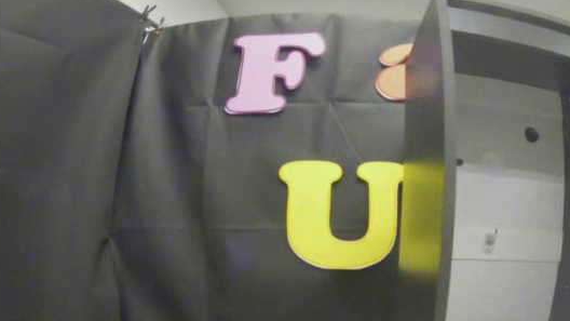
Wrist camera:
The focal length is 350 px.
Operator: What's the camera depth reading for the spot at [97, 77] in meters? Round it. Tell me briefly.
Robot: Roughly 1.03 metres.
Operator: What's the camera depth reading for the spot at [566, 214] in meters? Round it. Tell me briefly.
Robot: Roughly 0.59 metres.
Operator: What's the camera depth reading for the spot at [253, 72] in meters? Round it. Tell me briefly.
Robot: Roughly 1.12 metres.
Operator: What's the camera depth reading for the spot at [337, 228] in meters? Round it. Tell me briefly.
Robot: Roughly 0.92 metres.
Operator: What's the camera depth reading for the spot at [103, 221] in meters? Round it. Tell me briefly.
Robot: Roughly 0.97 metres.
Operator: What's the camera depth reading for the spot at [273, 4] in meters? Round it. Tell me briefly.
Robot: Roughly 2.60 metres.
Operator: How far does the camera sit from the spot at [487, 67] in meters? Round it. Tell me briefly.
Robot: It's 0.61 metres away.
